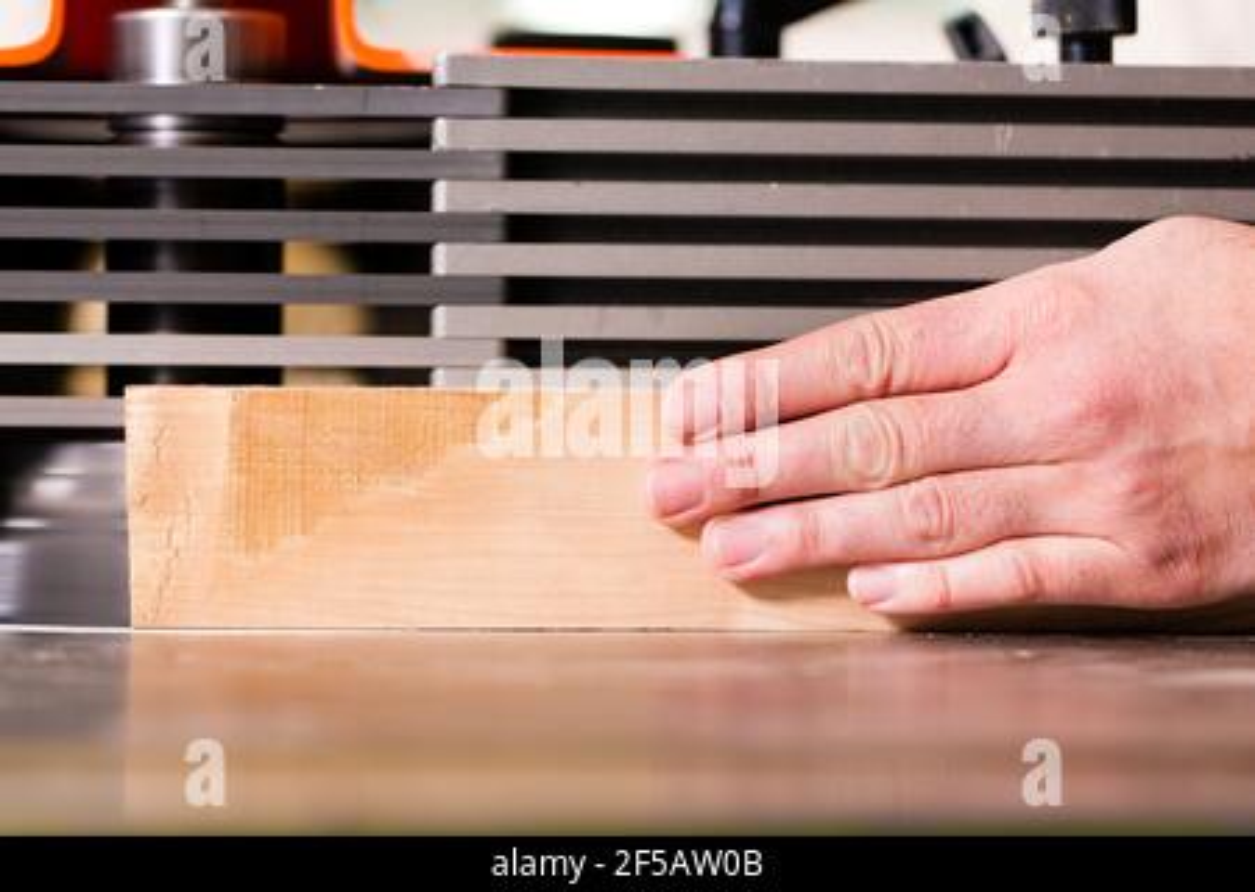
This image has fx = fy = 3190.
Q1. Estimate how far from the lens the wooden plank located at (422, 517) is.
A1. approximately 76.8 centimeters

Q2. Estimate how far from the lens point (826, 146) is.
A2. approximately 85.7 centimeters

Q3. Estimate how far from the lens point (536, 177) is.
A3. approximately 85.8 centimeters

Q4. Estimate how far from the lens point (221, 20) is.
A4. approximately 87.4 centimeters

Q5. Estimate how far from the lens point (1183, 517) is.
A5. approximately 77.6 centimeters

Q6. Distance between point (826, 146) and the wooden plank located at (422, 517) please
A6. approximately 16.8 centimeters

